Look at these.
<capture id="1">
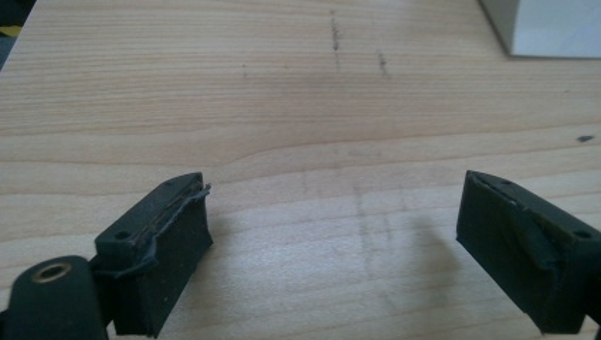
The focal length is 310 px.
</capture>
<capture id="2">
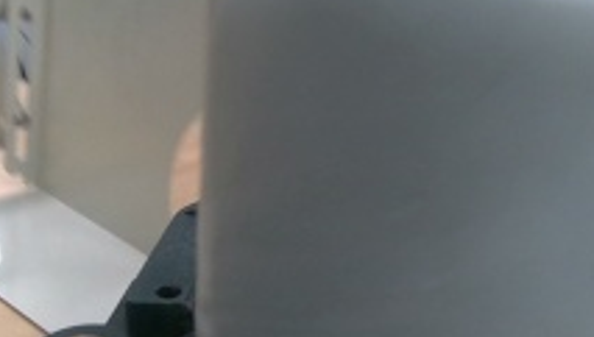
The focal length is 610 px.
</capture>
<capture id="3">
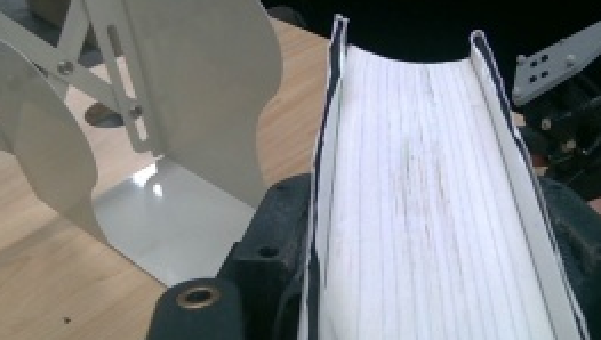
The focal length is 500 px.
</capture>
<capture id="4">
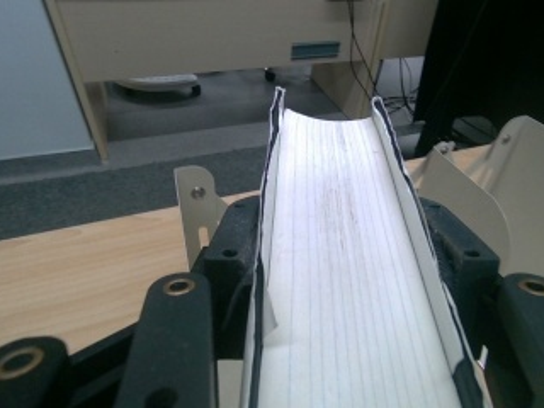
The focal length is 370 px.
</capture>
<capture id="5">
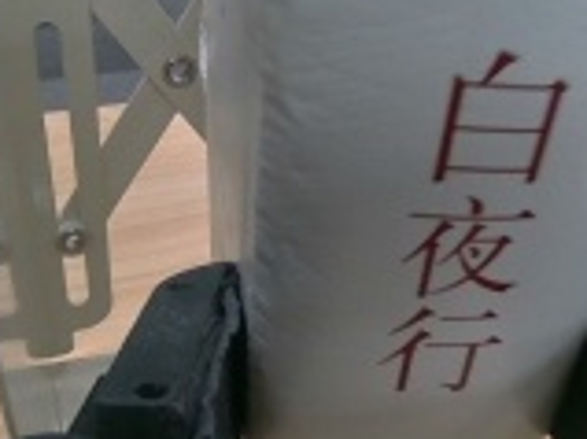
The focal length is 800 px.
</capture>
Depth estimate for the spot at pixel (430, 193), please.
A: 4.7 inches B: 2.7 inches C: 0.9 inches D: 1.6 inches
B: 2.7 inches
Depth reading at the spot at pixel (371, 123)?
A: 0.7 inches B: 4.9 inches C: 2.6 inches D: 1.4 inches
C: 2.6 inches
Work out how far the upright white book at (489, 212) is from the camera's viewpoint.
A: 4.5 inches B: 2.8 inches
B: 2.8 inches
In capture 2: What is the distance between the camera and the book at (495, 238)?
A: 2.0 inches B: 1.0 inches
A: 2.0 inches
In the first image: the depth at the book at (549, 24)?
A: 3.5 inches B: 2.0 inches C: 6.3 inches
C: 6.3 inches
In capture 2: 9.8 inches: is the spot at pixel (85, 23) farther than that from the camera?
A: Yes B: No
A: Yes
